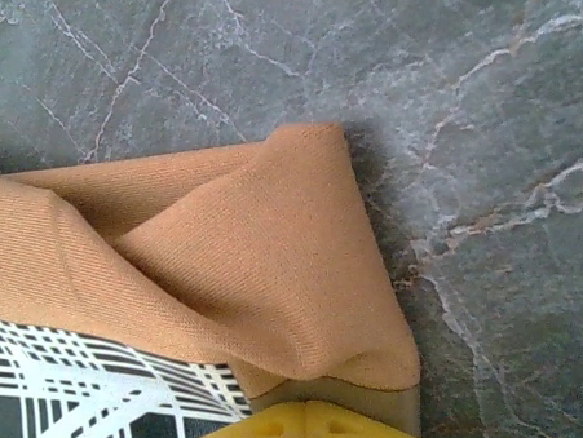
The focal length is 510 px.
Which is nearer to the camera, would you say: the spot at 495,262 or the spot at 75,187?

The spot at 495,262

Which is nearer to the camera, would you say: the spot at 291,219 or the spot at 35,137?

The spot at 291,219

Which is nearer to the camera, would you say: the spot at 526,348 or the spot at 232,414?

The spot at 526,348

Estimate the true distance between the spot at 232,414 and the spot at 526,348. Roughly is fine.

5 cm

